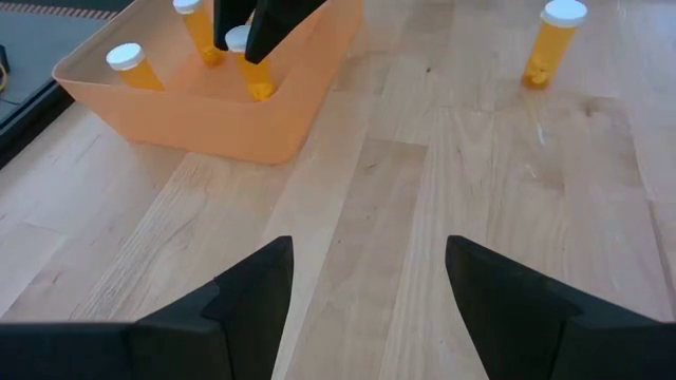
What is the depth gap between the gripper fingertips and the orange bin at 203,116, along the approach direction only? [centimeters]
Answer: Around 13.4 cm to go.
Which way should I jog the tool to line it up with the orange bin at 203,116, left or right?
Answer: The answer is left.
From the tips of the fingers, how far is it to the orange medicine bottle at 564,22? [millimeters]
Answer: About 236 mm straight-line.
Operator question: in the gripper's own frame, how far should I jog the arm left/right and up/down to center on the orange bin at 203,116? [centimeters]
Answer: Move 10.2 cm left and 2.6 cm up.
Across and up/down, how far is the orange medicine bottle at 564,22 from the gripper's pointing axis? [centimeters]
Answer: You'd move 14.4 cm right and 8.7 cm up.
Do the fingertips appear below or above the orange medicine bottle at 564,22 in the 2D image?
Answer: In the 2D image, the fingertips are below the orange medicine bottle at 564,22.
